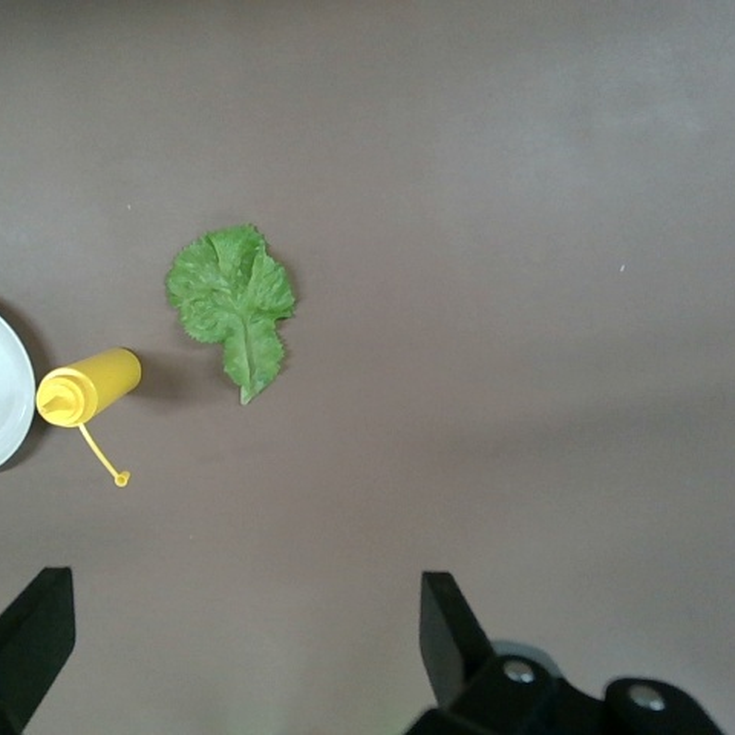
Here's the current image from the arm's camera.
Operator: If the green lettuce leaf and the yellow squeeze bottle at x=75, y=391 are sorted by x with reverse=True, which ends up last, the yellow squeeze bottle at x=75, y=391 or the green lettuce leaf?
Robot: The yellow squeeze bottle.
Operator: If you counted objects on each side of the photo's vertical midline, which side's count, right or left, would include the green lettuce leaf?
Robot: Left.
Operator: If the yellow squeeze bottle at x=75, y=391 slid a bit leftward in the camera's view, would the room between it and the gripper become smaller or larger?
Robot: Larger.
